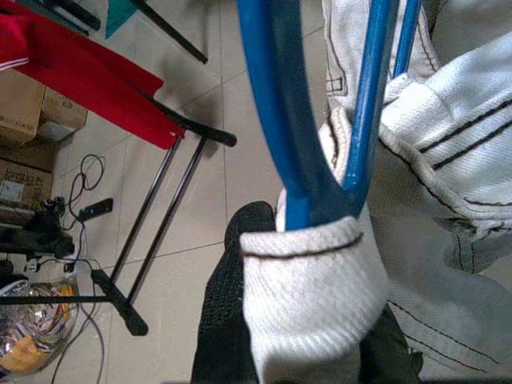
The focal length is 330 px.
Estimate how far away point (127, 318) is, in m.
1.01
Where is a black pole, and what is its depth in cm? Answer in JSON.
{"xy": [196, 156], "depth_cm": 103.5}
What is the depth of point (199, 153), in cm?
103.5
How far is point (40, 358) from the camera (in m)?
1.16
